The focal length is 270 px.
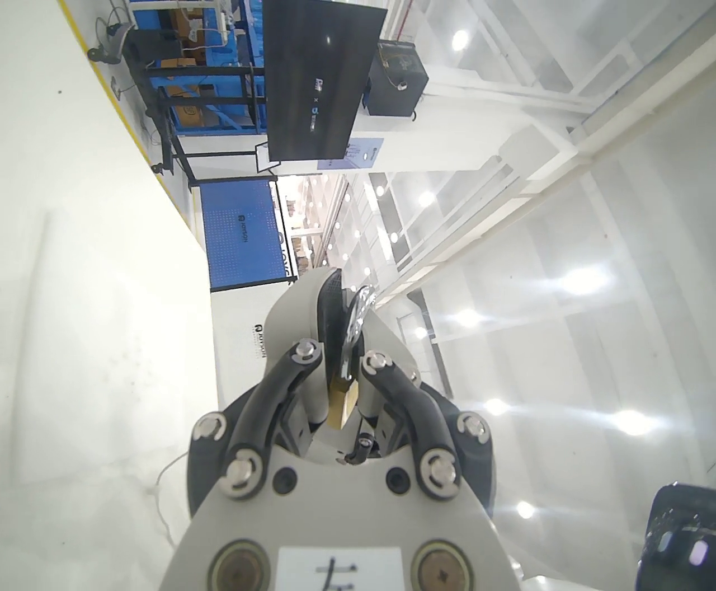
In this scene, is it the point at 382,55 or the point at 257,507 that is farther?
the point at 382,55

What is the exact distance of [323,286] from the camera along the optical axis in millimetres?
144

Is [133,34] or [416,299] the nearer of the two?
[133,34]

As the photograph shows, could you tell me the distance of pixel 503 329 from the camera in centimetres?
448.9

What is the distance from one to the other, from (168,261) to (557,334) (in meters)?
4.581

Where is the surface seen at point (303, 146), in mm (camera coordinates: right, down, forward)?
(-341, -1149, 2035)

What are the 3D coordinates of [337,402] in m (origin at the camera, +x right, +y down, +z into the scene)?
(-0.005, 0.053, 0.131)

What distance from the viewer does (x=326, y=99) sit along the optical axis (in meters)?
1.806

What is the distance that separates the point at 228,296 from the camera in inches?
96.72

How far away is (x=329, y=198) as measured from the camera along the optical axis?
7.432 m

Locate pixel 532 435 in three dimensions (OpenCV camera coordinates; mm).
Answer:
(2967, 2254, 4128)

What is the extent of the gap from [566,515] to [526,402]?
5.542 ft

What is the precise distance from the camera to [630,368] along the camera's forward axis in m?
2.851

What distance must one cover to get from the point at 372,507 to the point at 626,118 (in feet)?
12.741

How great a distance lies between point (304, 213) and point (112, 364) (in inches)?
307.71

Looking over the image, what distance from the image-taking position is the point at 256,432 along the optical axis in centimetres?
7.8

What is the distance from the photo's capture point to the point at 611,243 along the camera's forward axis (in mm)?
2913

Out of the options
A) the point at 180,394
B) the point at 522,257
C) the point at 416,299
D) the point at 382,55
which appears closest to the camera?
the point at 180,394

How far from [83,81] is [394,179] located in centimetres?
645.0

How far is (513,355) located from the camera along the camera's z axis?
4.364 m

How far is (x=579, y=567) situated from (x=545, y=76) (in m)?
6.846

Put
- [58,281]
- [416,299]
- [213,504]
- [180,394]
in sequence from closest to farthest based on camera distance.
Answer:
[213,504], [58,281], [180,394], [416,299]

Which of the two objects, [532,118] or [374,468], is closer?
[374,468]
